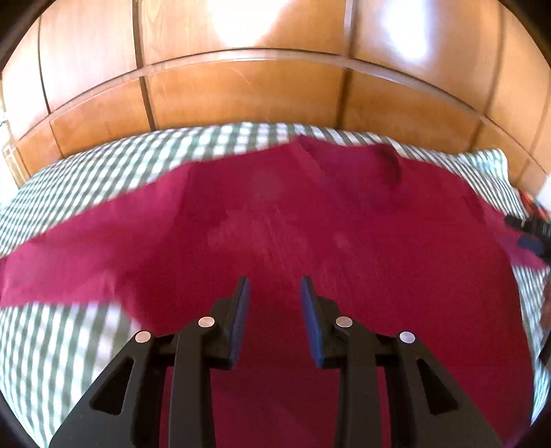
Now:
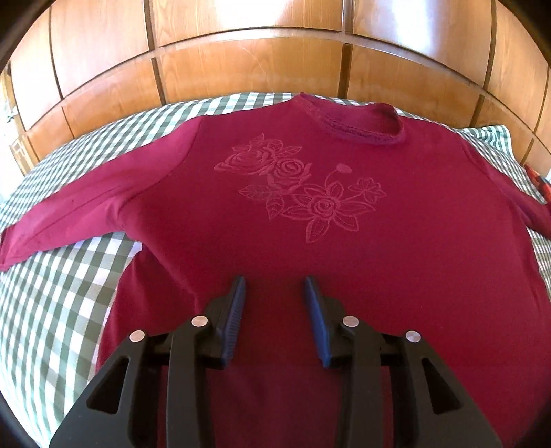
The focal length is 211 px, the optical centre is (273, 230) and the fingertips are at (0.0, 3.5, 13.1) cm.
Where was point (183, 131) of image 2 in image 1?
[171, 182]
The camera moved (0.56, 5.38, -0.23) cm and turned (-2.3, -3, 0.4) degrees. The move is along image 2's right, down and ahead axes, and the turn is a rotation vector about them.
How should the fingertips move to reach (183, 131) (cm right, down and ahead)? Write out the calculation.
Match in image 1: (171, 182)
Lens distortion: too large to triangulate
Depth by eye ≈ 20.9 cm
Right of the camera ≈ -10.5 cm
Down from the camera ≈ -11.6 cm
From the fingertips = (right, down, depth) - fingertips = (-10.5, -11.6, 20.9) - (0.0, 3.5, 13.1) = (-10.5, -15.1, 7.8) cm
Is that point where the fingertips would close? no
